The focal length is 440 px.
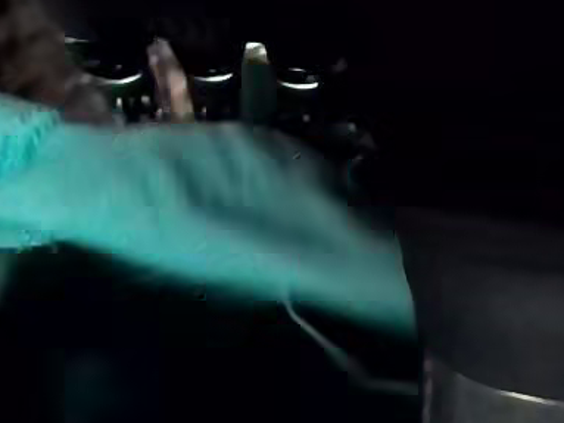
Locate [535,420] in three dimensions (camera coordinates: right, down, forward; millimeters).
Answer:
(73, 60, 127)

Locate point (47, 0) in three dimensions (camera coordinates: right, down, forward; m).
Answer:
(-0.042, -0.037, 0.081)

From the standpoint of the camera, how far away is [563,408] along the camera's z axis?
0.12m

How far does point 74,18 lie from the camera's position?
8.2cm

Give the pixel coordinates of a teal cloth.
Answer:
(150, 208)

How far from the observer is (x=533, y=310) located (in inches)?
4.80

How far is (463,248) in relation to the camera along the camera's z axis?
0.13 meters

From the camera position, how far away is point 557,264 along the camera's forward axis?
0.12 m

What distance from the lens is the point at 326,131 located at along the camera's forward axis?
9.8 centimetres

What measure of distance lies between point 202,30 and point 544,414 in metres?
0.13

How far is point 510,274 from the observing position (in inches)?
4.84

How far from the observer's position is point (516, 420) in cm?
12.8
